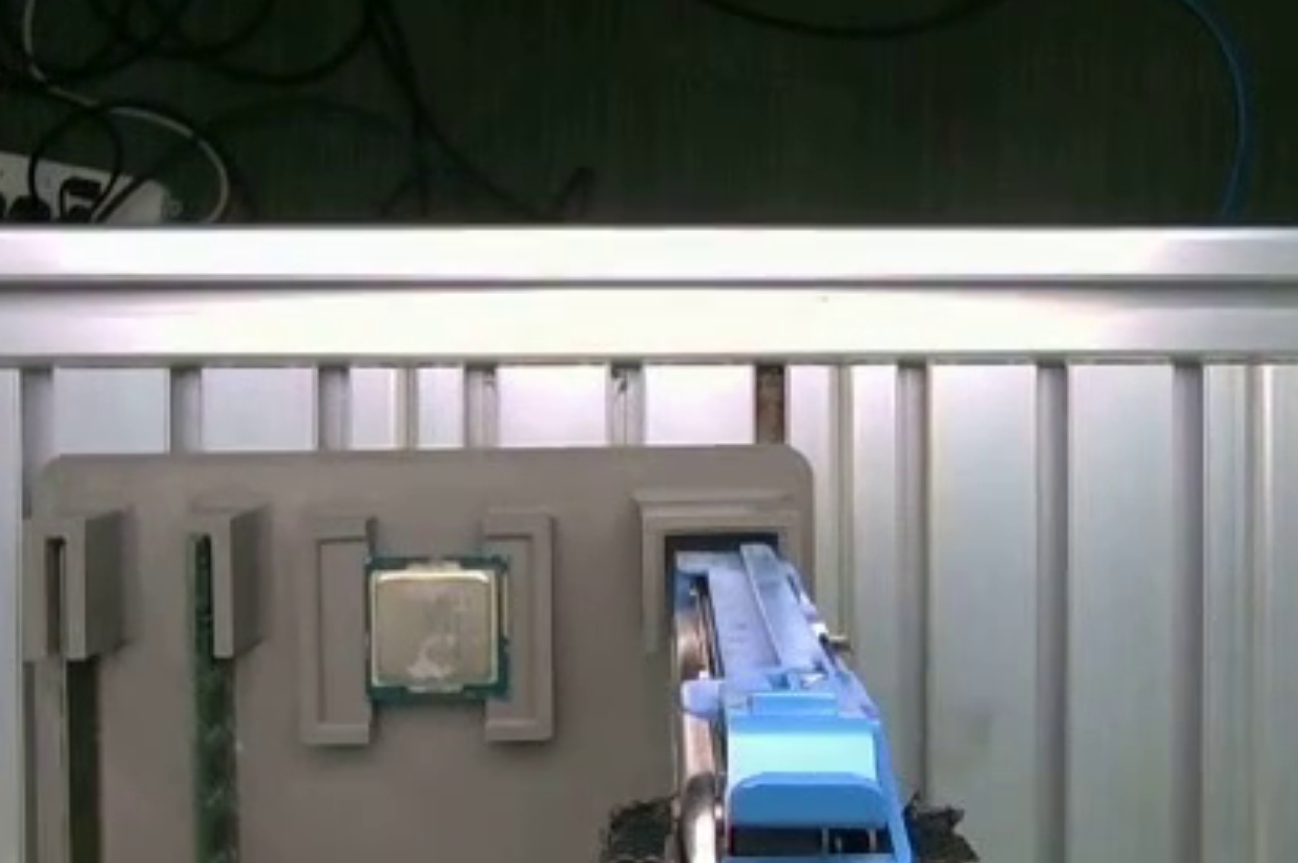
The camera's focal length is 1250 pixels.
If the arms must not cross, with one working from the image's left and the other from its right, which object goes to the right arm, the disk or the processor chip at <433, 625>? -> the disk
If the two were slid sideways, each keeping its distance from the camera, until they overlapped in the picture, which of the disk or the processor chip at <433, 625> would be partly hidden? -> the processor chip
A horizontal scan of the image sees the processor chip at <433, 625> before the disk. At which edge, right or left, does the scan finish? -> right
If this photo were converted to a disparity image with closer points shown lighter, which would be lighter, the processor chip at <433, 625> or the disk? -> the disk
